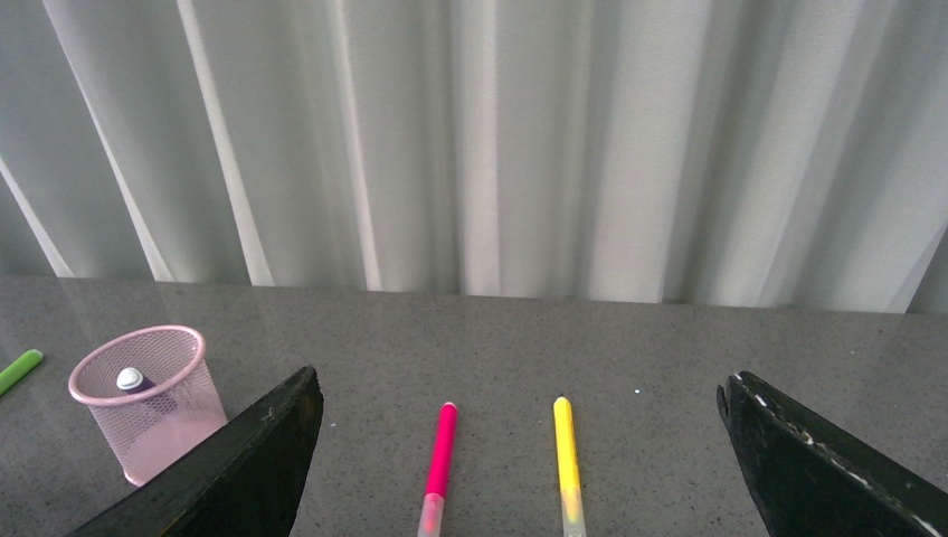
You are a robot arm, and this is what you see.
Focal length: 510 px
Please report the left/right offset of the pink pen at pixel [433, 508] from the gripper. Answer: left 1.5 in
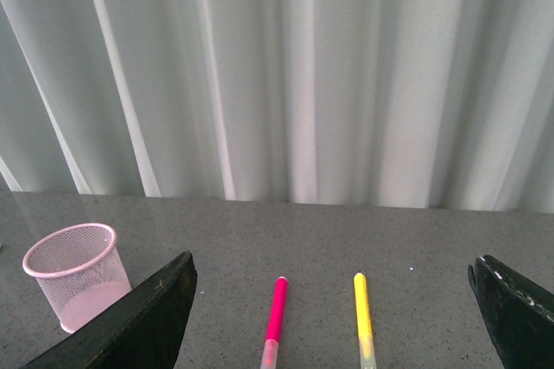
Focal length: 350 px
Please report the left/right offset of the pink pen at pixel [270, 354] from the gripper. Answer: left 1.5 in
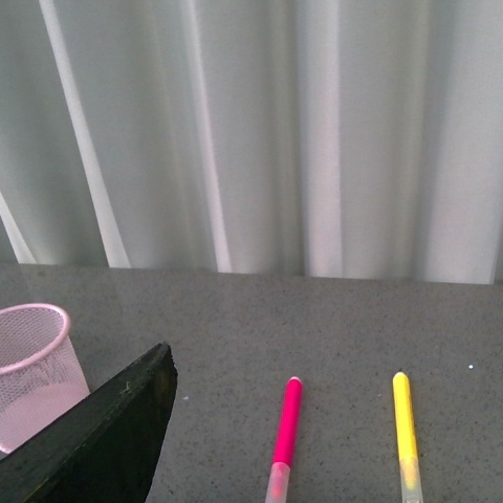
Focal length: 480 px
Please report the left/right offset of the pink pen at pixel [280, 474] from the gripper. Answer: left 1.5 in
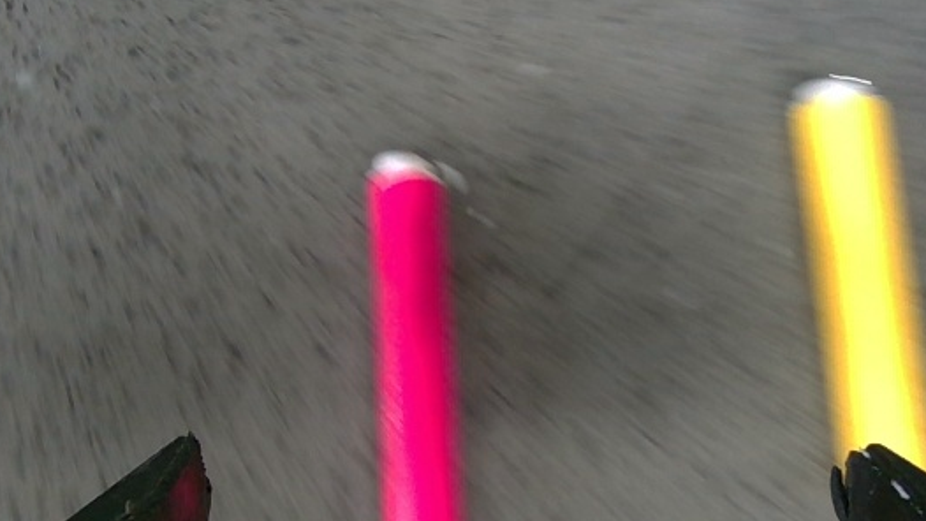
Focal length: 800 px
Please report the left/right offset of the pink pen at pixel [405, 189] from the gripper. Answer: left 0.7 in
